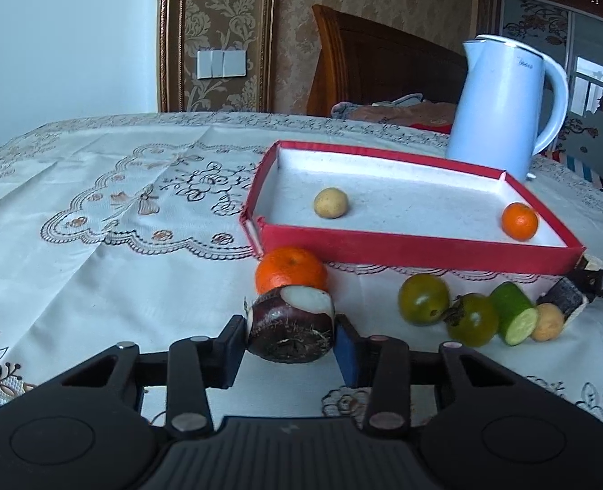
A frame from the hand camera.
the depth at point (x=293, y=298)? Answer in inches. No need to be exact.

About 5 in.

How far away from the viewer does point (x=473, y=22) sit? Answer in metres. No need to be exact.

I'd say 2.08 m.

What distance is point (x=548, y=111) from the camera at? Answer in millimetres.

2612 mm.

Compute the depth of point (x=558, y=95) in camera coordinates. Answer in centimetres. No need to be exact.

About 41 cm from the camera.

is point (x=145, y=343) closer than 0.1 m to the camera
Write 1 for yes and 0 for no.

0

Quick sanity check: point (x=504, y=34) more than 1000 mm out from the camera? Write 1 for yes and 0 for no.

1

